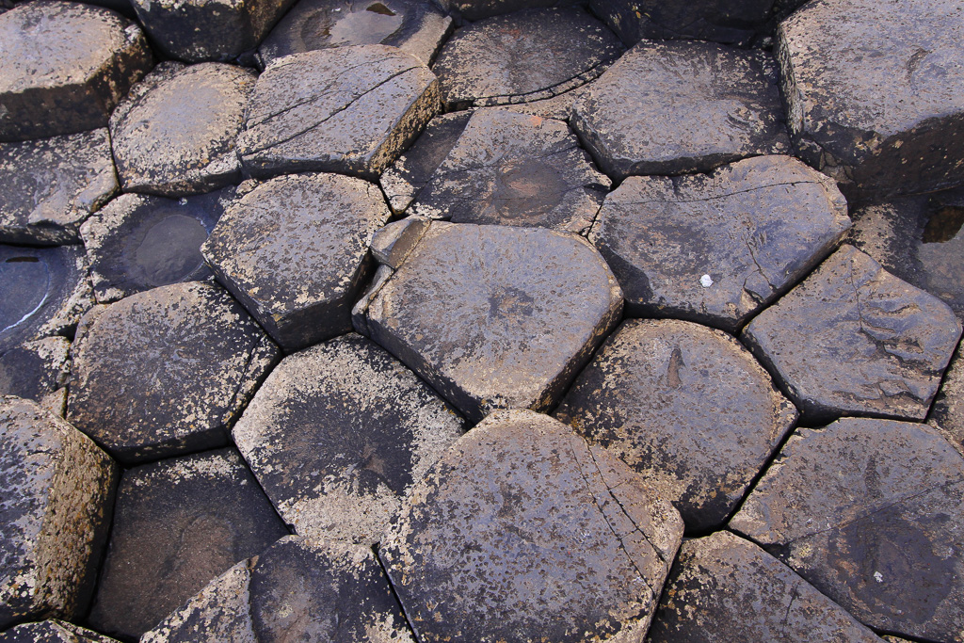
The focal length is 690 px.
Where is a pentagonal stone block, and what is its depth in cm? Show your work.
Location: (495, 313)
Edge pixels: (368, 322), (620, 305)
Size in pixels = √((620 - 368)² + (322 - 305)²) = 253 px
Real size ≈ 43.2 cm
Distance = focal length × real size / size in pixels = 690 × 43.2 / 253 = 117.8 cm
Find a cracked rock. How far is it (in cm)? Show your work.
Location: (718, 237)
Edge pixels: (606, 260), (845, 212)
Size in pixels = √((845 - 606)² + (260 - 212)²) = 244 px
Real size ≈ 43.8 cm
Distance = focal length × real size / size in pixels = 690 × 43.8 / 244 = 123.9 cm
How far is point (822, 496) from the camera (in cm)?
103.3
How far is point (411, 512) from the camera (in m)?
1.002
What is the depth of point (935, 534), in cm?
100.2
